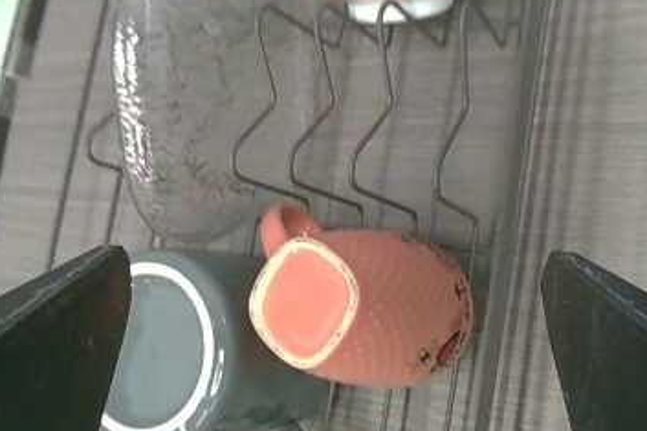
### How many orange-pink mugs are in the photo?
There is one orange-pink mug.

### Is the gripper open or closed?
It is open.

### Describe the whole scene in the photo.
A wire dish rack stands on a grey, wood-grained surface, holding an orange-pink mug, a dark grey-green cup and a clear, textured glass or plastic item. Part of a white object shows at the top edge. Two dark gripper fingers reach in from the left and right sides.

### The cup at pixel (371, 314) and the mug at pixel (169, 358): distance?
The 3D distance between the cup at pixel (371, 314) and the mug at pixel (169, 358) comes to 8.8 centimetres.

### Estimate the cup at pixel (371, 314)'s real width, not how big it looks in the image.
In reality, the cup at pixel (371, 314) is 5.9 centimetres wide.

